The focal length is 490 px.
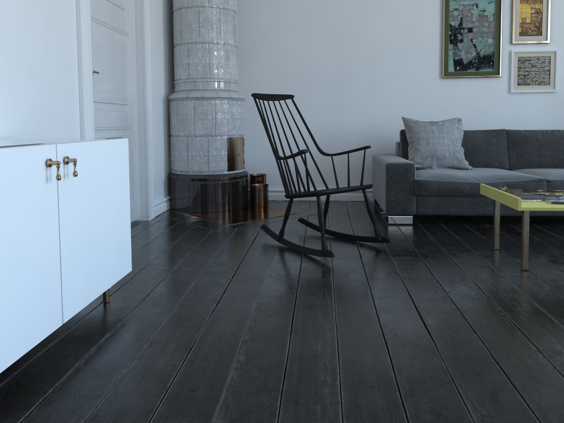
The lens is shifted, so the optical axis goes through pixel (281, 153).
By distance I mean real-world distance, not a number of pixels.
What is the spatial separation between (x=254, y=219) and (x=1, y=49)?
7.58ft

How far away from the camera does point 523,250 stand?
101 inches

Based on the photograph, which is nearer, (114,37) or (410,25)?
(114,37)

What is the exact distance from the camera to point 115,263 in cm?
206

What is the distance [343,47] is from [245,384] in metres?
3.83

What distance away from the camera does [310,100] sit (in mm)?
4873

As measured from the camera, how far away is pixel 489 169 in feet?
13.4

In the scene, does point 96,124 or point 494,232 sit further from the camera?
point 96,124

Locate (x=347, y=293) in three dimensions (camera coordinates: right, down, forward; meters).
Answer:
(0.30, 0.65, 2.25)

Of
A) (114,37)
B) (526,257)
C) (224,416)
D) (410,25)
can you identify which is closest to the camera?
(224,416)

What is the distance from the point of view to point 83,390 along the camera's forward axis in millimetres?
1456

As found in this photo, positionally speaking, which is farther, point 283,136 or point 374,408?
point 283,136

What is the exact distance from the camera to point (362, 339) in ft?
5.84

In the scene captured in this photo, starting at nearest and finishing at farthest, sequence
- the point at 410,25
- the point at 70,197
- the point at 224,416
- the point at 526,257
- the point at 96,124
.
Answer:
the point at 224,416 < the point at 70,197 < the point at 526,257 < the point at 96,124 < the point at 410,25

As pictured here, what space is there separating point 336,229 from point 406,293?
1.35 m

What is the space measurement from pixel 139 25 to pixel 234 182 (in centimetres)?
157

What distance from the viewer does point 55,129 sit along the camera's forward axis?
263 cm

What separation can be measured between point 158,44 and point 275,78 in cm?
121

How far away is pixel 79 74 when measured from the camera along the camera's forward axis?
2.87m

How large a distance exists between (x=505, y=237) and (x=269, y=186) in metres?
2.35

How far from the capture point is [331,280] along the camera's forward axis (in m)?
2.45

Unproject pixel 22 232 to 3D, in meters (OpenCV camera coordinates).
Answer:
(-0.76, 0.23, 1.42)

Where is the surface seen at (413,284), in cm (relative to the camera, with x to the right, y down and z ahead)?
(65, 64, 237)
